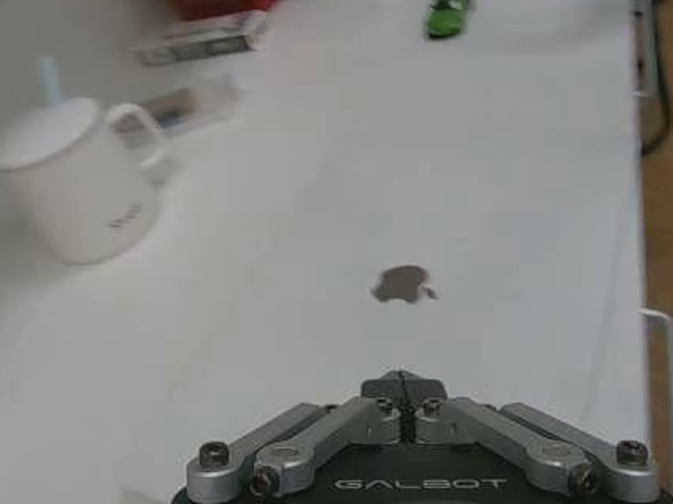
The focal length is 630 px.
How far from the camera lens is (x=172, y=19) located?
2.760ft

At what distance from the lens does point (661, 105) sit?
1.666m

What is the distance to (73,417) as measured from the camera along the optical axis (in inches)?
14.20

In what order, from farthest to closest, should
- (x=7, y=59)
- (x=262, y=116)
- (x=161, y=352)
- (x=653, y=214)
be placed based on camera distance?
1. (x=653, y=214)
2. (x=7, y=59)
3. (x=262, y=116)
4. (x=161, y=352)

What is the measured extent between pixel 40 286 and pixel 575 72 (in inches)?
17.24

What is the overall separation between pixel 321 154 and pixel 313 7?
12.60 inches

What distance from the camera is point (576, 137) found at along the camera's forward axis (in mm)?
414

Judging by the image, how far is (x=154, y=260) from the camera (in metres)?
0.450

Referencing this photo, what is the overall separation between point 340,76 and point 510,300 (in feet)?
1.103

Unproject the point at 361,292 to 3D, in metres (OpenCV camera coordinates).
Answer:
(0.014, 0.023, 0.353)

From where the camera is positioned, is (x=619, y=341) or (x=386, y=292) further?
(x=386, y=292)

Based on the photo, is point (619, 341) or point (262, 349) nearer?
point (619, 341)

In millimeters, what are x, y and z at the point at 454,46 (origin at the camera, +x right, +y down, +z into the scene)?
(110, -190, 569)

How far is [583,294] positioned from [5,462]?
32.3cm

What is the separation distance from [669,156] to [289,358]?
1.589m

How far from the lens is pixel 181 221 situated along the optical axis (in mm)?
478

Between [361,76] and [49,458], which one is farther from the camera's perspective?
[361,76]

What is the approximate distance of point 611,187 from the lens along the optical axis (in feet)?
1.191

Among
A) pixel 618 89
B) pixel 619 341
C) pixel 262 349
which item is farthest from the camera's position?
pixel 618 89

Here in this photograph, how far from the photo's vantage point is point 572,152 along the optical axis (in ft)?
1.311

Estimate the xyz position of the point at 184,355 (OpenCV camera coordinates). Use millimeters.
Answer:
(-89, 61, 372)

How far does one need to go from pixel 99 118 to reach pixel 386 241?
22.6 cm

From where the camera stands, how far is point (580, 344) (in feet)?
0.951
